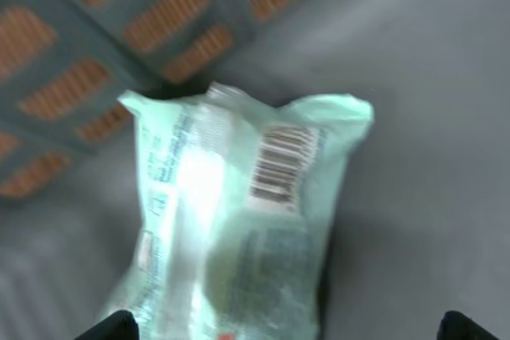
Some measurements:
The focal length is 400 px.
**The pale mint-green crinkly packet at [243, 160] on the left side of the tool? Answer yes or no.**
yes

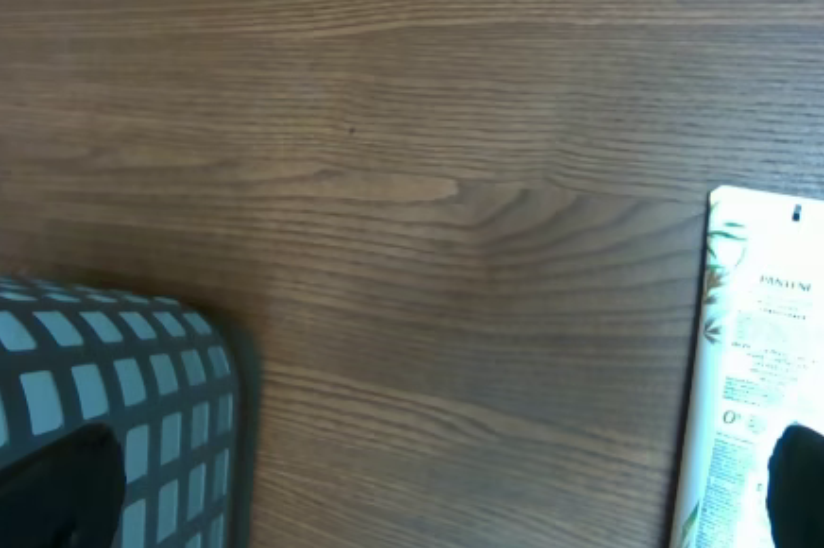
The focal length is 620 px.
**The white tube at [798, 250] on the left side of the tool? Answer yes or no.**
no

